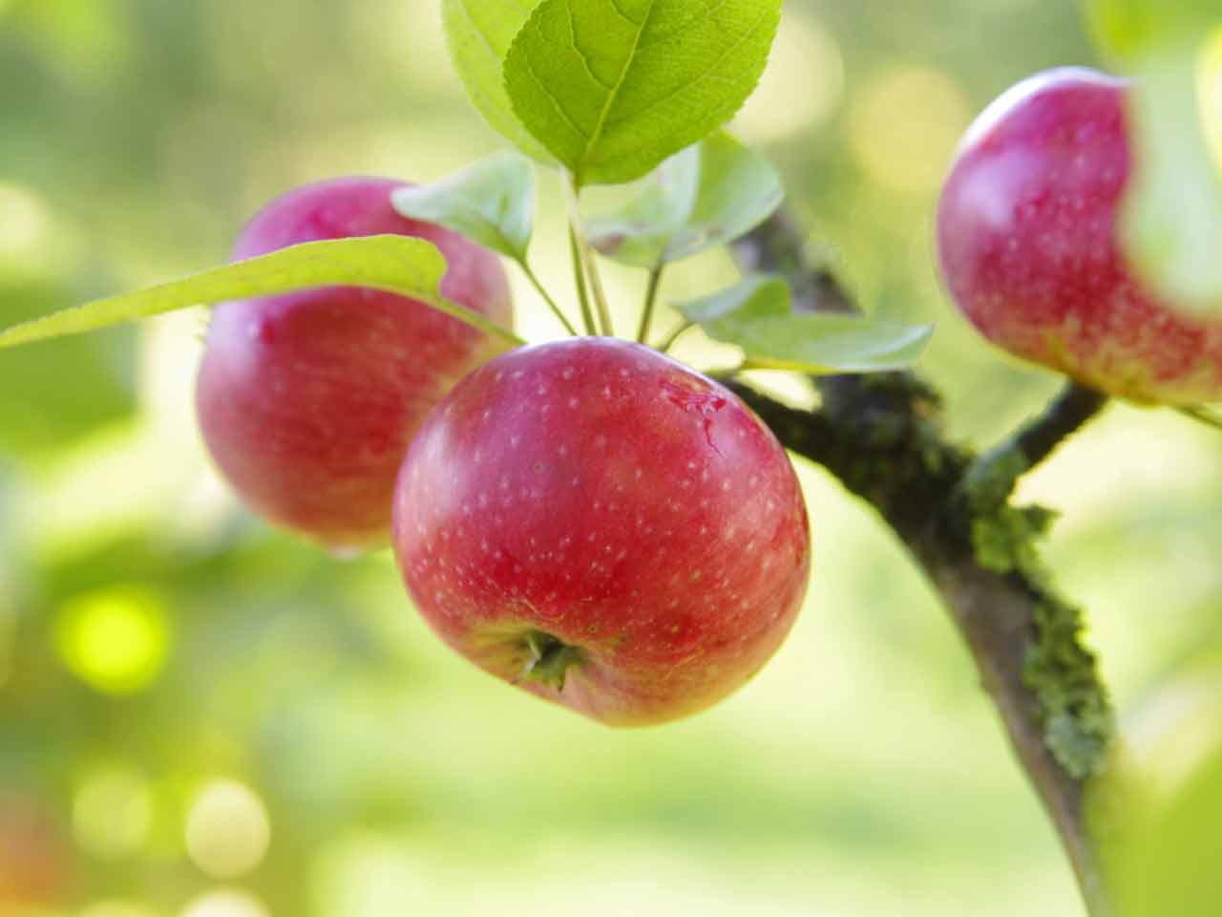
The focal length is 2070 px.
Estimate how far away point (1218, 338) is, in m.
0.356
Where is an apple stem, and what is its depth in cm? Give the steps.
Pixel: (585, 257)
Edge pixels: (565, 171), (606, 336)
Size in pixels = sqrt((606 - 565)^2 + (336 - 171)^2) = 170 px
Physical size ≈ 3.0 cm
Distance = focal length * physical size / size in pixels = 2070 * 3.0 / 170 = 36.5 cm
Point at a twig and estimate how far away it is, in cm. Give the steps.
Pixel: (1031, 444)
Edge pixels: (969, 497), (1094, 390)
Size in pixels = sqrt((1094 - 969)^2 + (497 - 390)^2) = 165 px
Physical size ≈ 3.0 cm
Distance = focal length * physical size / size in pixels = 2070 * 3.0 / 165 = 37.6 cm
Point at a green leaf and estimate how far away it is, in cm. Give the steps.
Pixel: (802, 332)
Edge pixels: (680, 306), (919, 354)
Size in pixels = sqrt((919 - 680)^2 + (354 - 306)^2) = 244 px
Physical size ≈ 4.1 cm
Distance = focal length * physical size / size in pixels = 2070 * 4.1 / 244 = 34.8 cm
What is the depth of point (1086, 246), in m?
0.354
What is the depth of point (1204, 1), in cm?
21.8
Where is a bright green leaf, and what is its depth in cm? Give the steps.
Pixel: (692, 204)
Edge pixels: (597, 248), (772, 168)
Size in pixels = sqrt((772 - 597)^2 + (248 - 168)^2) = 192 px
Physical size ≈ 3.6 cm
Distance = focal length * physical size / size in pixels = 2070 * 3.6 / 192 = 38.8 cm
